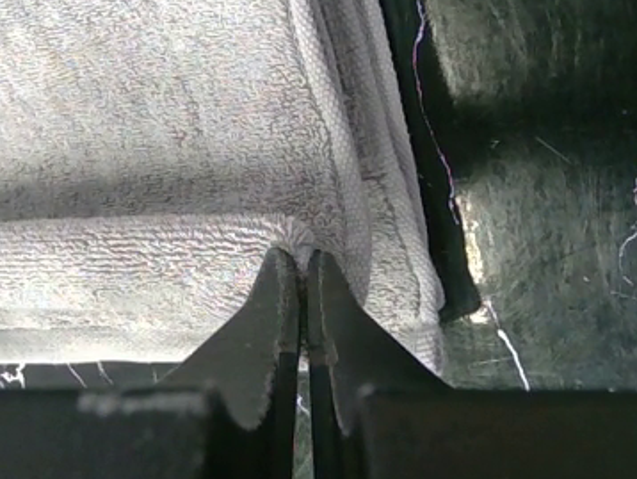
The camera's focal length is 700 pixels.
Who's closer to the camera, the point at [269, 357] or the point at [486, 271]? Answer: the point at [269, 357]
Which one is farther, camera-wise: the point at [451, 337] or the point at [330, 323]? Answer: the point at [451, 337]
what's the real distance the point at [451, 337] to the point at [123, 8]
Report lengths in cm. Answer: 13.5 cm
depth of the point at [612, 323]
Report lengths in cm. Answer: 17.8 cm
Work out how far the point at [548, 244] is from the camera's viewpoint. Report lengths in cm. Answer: 17.8 cm
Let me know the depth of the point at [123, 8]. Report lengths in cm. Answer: 19.8 cm
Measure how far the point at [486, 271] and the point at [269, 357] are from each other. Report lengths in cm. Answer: 11.2 cm
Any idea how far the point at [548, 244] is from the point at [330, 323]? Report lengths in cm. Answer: 9.5 cm
